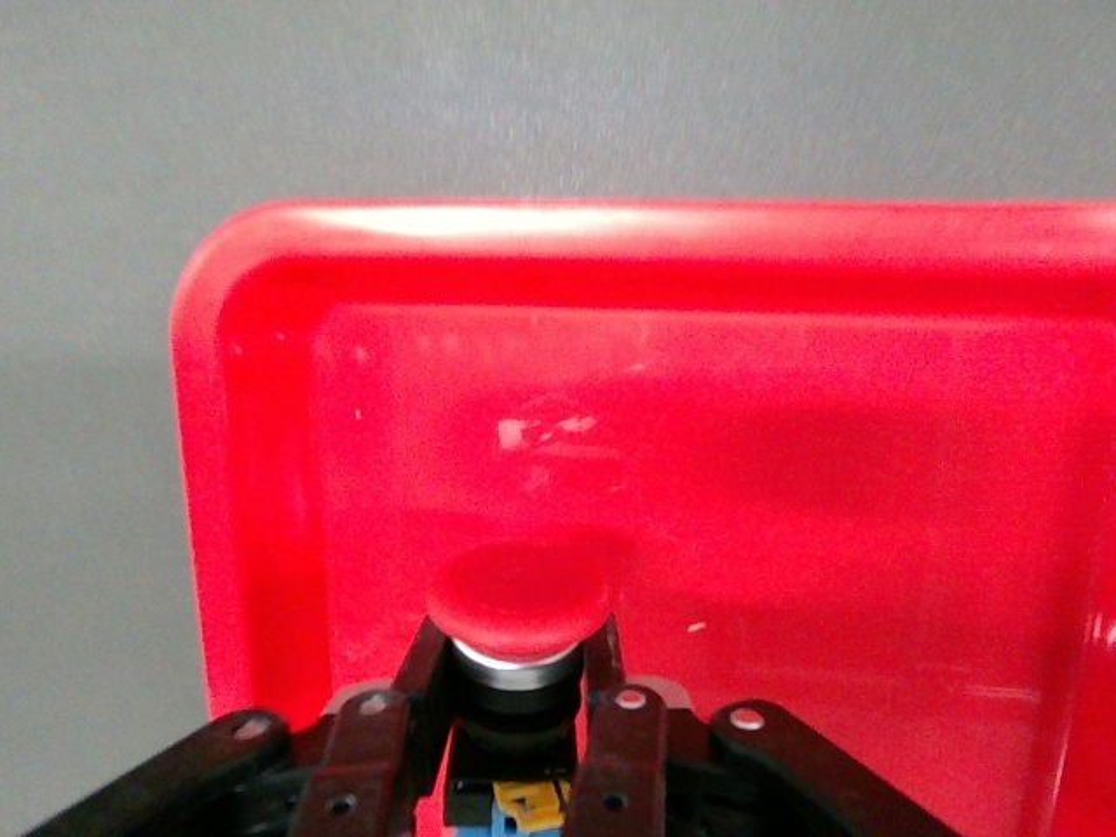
Edge to edge, the red button spans 36mm.
Comparing the red tray and the red button, the smaller distance from the camera belongs to the red button.
The red tray seen at column 262, row 438 and the red button seen at column 517, row 611 sit about 102mm from each other.
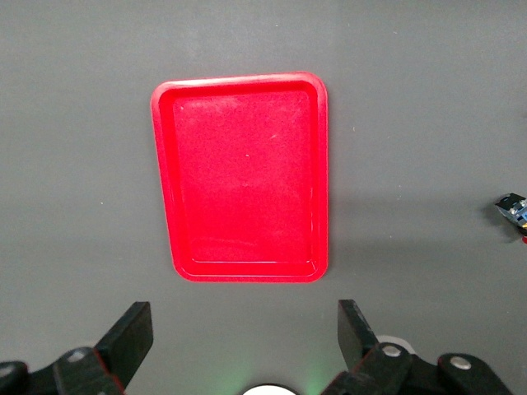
Edge to edge, the red tray spans 267mm.
